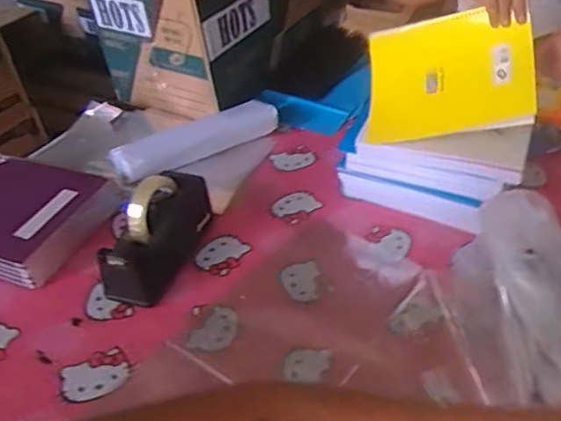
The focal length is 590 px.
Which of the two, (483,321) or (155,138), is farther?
(155,138)

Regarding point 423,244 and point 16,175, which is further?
point 16,175

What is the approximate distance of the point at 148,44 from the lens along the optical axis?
1212 mm

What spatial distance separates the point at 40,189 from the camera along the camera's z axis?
1035mm

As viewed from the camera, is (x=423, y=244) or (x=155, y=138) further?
(x=155, y=138)

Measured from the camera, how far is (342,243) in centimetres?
94.3

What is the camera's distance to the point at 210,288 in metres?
0.89

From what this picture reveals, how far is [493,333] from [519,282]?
73 millimetres

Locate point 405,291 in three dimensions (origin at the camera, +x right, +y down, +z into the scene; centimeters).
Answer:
(18.5, 12.0, 85.6)

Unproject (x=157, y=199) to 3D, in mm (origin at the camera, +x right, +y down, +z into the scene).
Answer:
(-182, -16, 915)

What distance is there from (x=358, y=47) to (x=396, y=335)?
946 millimetres

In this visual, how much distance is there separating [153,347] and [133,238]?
0.535ft

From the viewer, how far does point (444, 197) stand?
91.8 centimetres

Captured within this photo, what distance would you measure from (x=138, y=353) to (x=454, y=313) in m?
0.43

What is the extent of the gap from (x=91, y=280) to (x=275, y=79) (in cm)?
71.3

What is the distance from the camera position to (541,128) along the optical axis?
3.529ft

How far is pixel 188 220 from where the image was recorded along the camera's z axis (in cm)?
94.7

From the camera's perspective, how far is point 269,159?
1.15 m

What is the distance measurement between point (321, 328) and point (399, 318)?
11.1 cm

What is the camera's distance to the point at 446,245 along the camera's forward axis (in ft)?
2.94

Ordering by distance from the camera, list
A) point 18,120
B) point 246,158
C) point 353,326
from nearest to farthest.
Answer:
point 353,326
point 246,158
point 18,120

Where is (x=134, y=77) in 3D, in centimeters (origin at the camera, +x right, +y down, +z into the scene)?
(-30.0, -27.8, 127.8)

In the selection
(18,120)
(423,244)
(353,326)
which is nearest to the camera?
(353,326)
